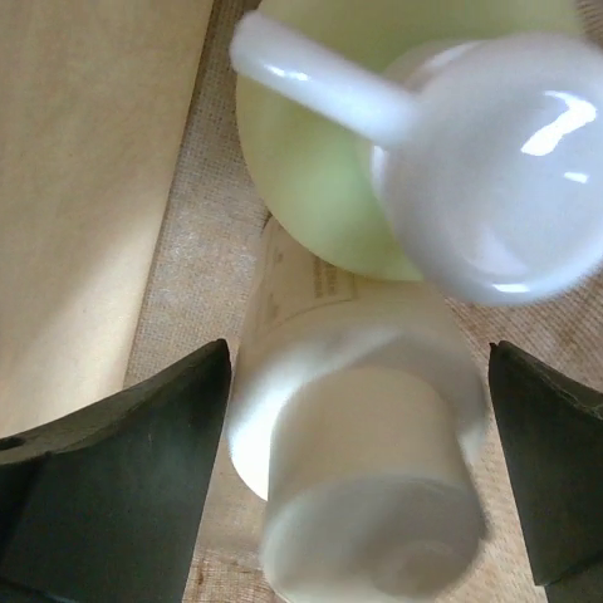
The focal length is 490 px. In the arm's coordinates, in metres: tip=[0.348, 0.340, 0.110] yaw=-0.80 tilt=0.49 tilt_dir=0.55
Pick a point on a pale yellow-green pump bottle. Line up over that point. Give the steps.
Pale yellow-green pump bottle: pixel (328, 187)
Going straight down, the gripper lands at: (358, 358)
Error right in the picture: about -0.009 m
Error up in the picture: about 0.055 m
Picture right, in the arm's axes = (cos(yaw), sin(yaw)) = (cos(-0.80), sin(-0.80)) = (0.697, -0.717)
Picture up, in the arm's axes = (-sin(yaw), cos(yaw)) = (0.717, 0.697)
Move = error right * picture right + error up * picture up = -0.009 * (0.697, -0.717) + 0.055 * (0.717, 0.697) = (0.033, 0.045) m
New position = tip + move = (0.348, 0.340) + (0.033, 0.045) = (0.381, 0.385) m
Distance to move = sqrt(0.033^2 + 0.045^2) = 0.056 m
Lined up before the move (within 0.02 m)? 0.056 >= 0.02, so no
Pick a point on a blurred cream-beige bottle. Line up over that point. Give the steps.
Blurred cream-beige bottle: pixel (364, 478)
Going straight down, the gripper lands at: (358, 358)
Error right in the picture: about -0.006 m
Error up in the picture: about 0.013 m (measured in the arm's xy plane; from this camera angle, the point appears below the landing spot)
Picture right, in the arm's axes = (cos(yaw), sin(yaw)) = (cos(-0.80), sin(-0.80)) = (0.697, -0.717)
Picture up, in the arm's axes = (-sin(yaw), cos(yaw)) = (0.717, 0.697)
Move = error right * picture right + error up * picture up = -0.006 * (0.697, -0.717) + 0.013 * (0.717, 0.697) = (0.005, 0.013) m
New position = tip + move = (0.348, 0.340) + (0.005, 0.013) = (0.353, 0.353) m
Distance to move = sqrt(0.005^2 + 0.013^2) = 0.014 m
Lined up before the move (within 0.02 m)? 0.014 < 0.02, so yes
